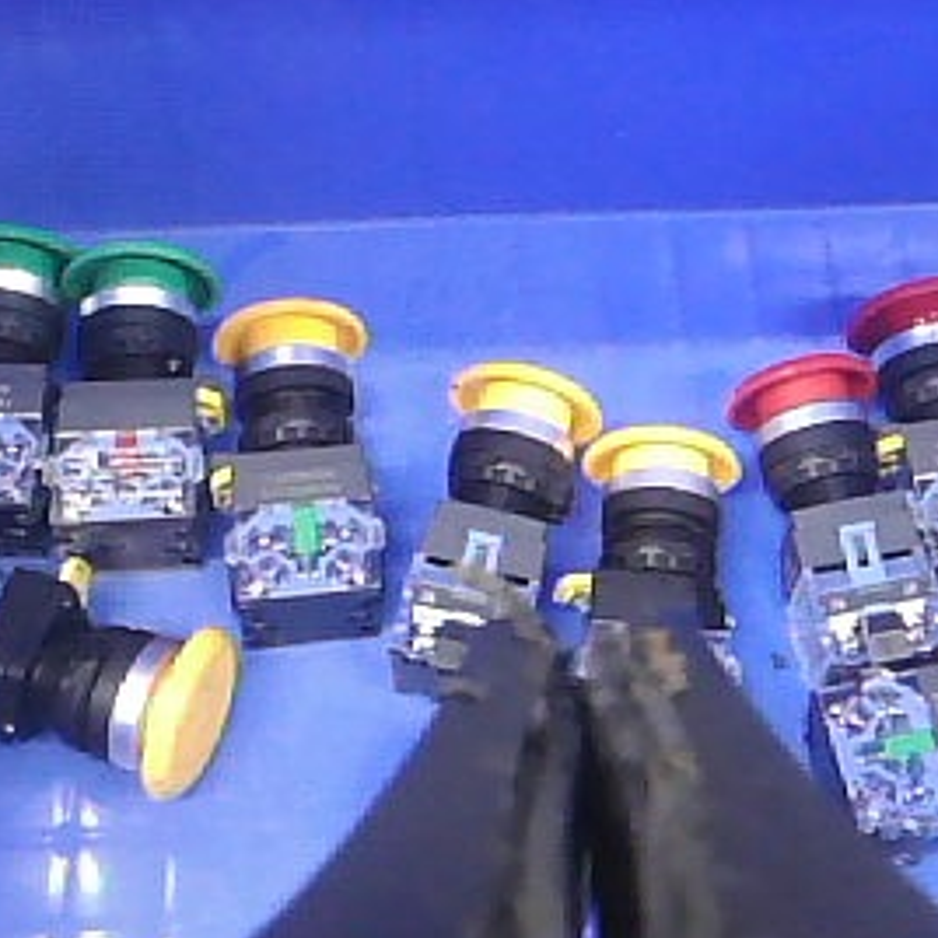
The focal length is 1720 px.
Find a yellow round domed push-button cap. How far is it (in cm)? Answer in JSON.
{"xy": [190, 705], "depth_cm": 37.0}
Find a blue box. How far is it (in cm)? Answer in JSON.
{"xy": [600, 64], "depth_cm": 43.2}
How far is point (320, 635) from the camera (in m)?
0.405
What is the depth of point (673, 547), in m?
0.399
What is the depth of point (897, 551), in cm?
39.7
